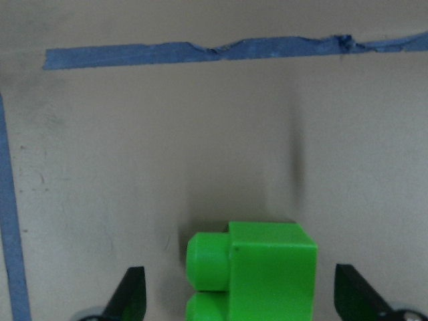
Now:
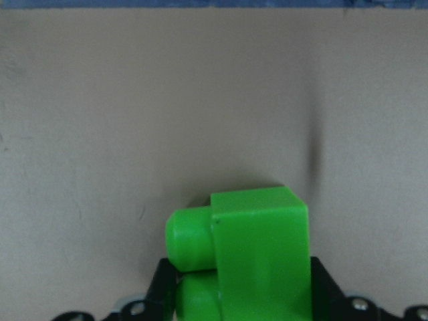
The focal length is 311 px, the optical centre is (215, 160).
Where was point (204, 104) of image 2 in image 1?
[220, 143]
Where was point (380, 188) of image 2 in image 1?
[384, 212]
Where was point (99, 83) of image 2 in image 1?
[128, 129]
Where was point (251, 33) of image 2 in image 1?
[259, 80]
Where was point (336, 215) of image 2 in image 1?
[345, 238]
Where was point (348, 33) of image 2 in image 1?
[345, 75]
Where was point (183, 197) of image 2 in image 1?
[204, 227]
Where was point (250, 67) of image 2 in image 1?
[259, 109]
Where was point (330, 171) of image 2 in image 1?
[336, 198]
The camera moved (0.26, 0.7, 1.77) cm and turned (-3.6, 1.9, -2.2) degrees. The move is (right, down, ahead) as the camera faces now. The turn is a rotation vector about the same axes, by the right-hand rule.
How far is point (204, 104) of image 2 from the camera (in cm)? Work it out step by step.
Same point in image 1: (220, 143)
Lens distortion: small
Without the rotation = (220, 143) rotated by (3.6, -1.9, 2.2) degrees = (211, 123)
Disparity in y = 123 - 104 = 19 px
Pixels from centre = 123 - 160 = -37 px
Depth = (focal length * move down - pixels from centre * move ahead) / disparity = (311 * 0.7 - (-37) * 1.77) / 19 = (217.7 - (-65.49)) / 19 = 283.19 / 19 = 14.9 cm
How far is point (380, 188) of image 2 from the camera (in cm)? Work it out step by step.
Same point in image 1: (384, 212)
Lens distortion: small
Without the rotation = (384, 212) rotated by (3.6, -1.9, 2.2) degrees = (368, 197)
Disparity in x = 368 - 380 = -12 px
Pixels from centre = 368 - 215 = 153 px
Depth = (focal length * move right - pixels from centre * move ahead) / disparity = (311 * 0.26 - 153 * 1.77) / (-12) = (80.86 - 270.81) / (-12) = -189.95 / (-12) = 15.8 cm
